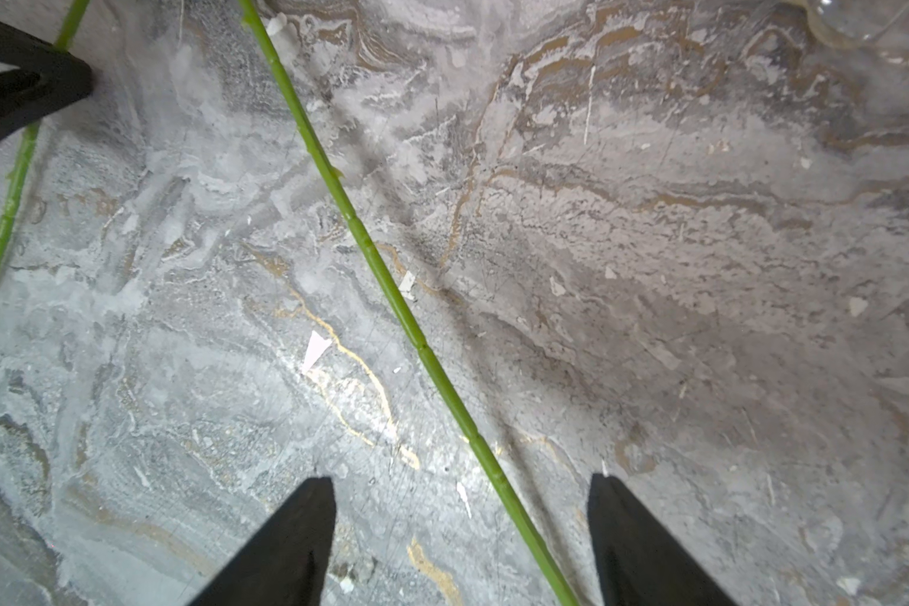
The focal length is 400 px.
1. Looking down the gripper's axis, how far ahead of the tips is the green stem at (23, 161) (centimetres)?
about 13.6 cm
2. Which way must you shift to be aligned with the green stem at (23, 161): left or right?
left
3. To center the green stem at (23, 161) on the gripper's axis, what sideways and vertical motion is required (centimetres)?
22.3 cm to the left; 4.5 cm up
